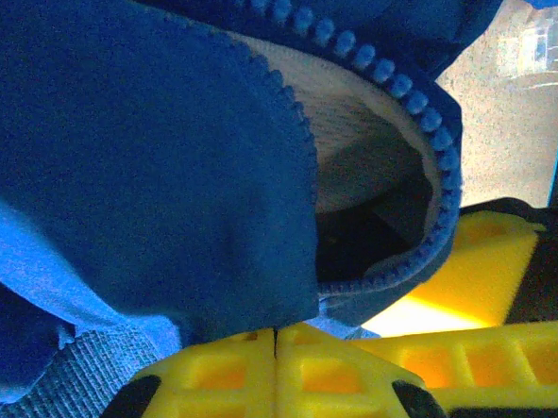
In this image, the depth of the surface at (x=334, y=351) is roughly 3 in.
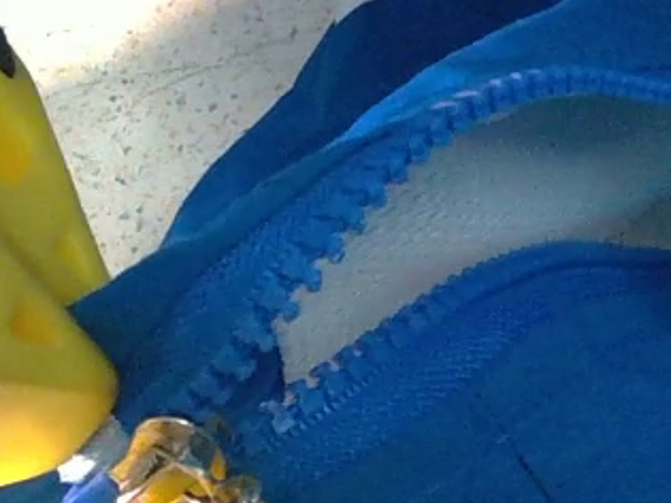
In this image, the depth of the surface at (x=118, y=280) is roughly 3 in.
